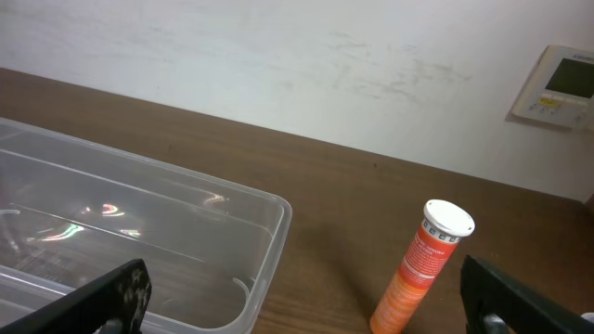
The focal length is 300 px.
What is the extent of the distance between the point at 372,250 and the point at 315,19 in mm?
394

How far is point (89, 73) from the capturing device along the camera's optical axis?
627 mm

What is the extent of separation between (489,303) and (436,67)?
533 millimetres

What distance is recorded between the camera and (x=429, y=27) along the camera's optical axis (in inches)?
19.63

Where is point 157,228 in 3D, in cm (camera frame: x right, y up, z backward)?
(-13.7, -6.3, -30.1)

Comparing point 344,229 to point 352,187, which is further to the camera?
point 352,187

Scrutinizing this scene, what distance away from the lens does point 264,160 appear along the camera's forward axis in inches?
20.11

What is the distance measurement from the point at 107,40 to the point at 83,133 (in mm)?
228

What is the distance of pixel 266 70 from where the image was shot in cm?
57.6

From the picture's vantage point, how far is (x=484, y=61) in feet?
1.675

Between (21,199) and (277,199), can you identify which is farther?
(21,199)

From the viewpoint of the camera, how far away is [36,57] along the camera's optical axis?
62.3 centimetres

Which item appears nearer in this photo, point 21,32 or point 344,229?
point 344,229

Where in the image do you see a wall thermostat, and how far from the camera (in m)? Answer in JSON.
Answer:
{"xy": [559, 85], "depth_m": 0.501}

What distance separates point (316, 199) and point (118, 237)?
25.3 cm

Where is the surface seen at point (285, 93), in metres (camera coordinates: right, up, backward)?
(-0.017, 0.143, -0.592)

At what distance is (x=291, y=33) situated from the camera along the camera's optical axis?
0.539 m

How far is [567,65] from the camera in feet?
1.591

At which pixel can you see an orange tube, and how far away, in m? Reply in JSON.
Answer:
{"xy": [422, 270], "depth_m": 0.223}
